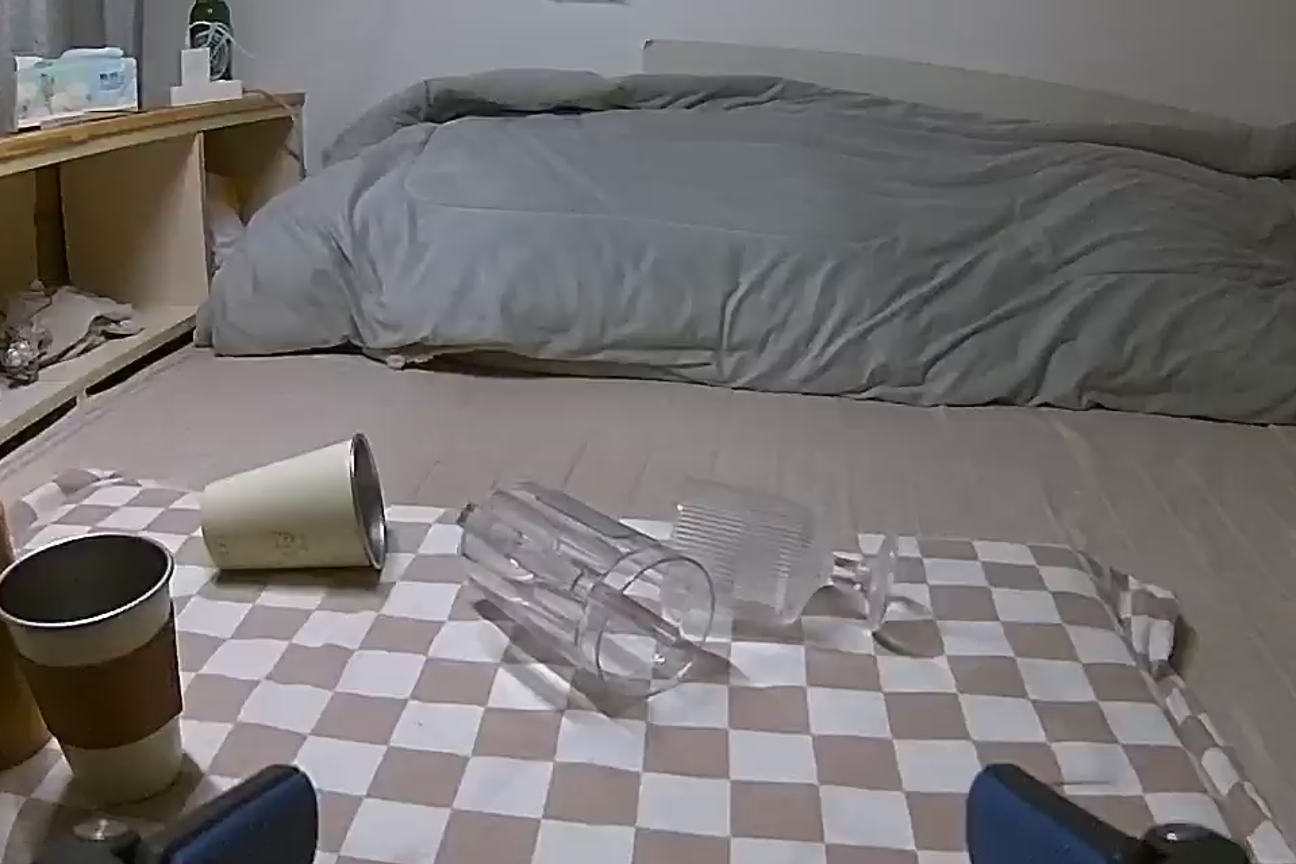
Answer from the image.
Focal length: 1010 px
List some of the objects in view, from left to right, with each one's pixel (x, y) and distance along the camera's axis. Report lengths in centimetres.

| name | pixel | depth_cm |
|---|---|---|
| tissue pack | [76, 83] | 108.1 |
| cream tumbler cup | [322, 507] | 57.7 |

